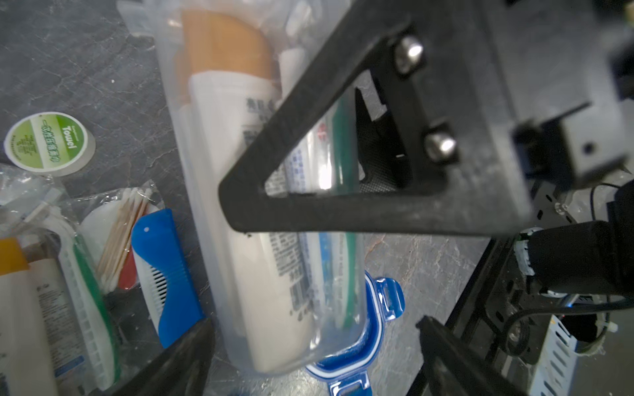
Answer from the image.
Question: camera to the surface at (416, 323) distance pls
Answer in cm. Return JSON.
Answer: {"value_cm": 20.2}

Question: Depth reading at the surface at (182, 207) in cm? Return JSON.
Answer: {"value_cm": 18.1}

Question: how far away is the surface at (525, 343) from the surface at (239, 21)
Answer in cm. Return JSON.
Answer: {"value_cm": 32.8}

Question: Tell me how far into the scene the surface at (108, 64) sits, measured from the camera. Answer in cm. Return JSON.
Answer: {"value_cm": 20.0}

